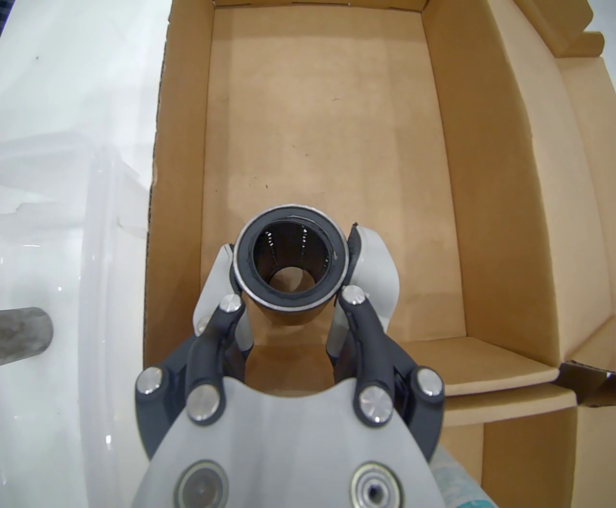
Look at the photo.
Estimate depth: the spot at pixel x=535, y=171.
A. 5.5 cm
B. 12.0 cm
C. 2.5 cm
B. 12.0 cm
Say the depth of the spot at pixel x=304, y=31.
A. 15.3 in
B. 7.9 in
B. 7.9 in
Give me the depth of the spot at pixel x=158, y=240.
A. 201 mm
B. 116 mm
B. 116 mm
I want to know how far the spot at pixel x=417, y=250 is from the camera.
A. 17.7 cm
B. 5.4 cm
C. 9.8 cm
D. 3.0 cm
A. 17.7 cm
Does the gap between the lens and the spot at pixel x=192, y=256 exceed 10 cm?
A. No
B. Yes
B. Yes
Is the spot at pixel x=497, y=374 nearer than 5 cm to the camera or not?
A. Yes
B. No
B. No
